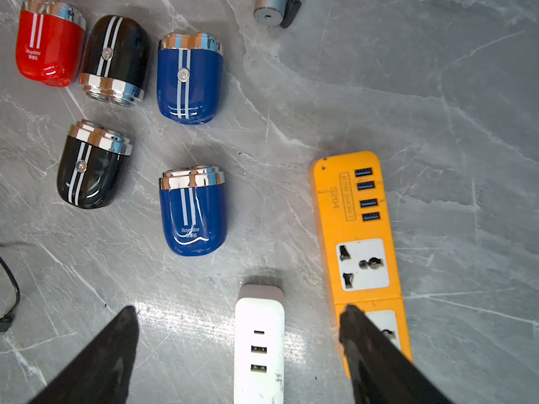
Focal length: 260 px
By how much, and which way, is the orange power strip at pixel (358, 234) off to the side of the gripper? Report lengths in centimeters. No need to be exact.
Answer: right by 9
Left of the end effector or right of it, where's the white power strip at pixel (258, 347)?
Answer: right
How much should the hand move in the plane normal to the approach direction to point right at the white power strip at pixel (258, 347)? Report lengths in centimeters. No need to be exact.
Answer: right by 1, down by 13
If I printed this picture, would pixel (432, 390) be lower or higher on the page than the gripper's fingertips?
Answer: lower
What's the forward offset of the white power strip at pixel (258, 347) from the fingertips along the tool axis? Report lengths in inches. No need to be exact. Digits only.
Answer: 3
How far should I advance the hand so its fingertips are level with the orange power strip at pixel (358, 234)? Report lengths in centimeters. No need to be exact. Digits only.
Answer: 9
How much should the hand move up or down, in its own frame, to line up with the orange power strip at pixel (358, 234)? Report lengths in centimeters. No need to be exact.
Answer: down by 4
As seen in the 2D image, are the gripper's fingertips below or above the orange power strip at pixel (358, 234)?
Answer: below
